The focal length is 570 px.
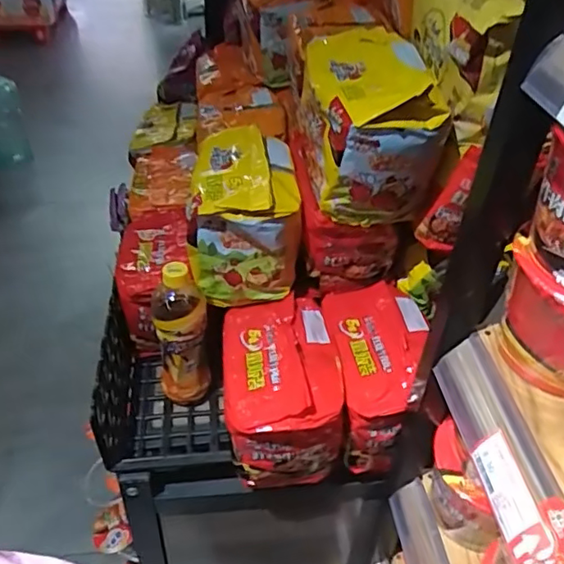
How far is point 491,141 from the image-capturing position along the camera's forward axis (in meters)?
0.421

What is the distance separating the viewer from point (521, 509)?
41.3 cm

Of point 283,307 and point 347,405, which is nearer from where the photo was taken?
point 347,405

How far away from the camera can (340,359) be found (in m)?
0.687

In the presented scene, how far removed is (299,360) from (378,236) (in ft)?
0.609

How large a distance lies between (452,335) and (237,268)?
11.32 inches

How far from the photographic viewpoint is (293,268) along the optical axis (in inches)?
28.67

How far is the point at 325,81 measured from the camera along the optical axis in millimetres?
639

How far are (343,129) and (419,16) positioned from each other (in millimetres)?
172

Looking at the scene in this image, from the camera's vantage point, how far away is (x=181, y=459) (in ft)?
2.361

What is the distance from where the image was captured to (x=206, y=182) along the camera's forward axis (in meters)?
0.751

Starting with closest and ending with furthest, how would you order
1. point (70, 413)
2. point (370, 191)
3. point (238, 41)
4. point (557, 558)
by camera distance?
1. point (557, 558)
2. point (370, 191)
3. point (238, 41)
4. point (70, 413)

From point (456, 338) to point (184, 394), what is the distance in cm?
38.7

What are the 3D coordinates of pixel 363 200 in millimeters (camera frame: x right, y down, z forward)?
(93, -93, 646)

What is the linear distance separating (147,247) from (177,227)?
0.176 feet

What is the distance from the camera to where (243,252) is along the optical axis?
2.281ft

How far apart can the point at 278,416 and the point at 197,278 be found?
0.215 m

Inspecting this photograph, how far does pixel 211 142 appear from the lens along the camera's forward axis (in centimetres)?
79.6

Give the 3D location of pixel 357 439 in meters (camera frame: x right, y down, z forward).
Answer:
(0.089, 0.188, 0.677)

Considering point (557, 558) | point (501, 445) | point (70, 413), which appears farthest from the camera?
point (70, 413)

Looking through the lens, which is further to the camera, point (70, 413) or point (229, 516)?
point (70, 413)

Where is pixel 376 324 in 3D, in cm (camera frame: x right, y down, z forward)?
(12.1, 5.4, 72.7)

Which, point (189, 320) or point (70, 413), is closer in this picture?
point (189, 320)
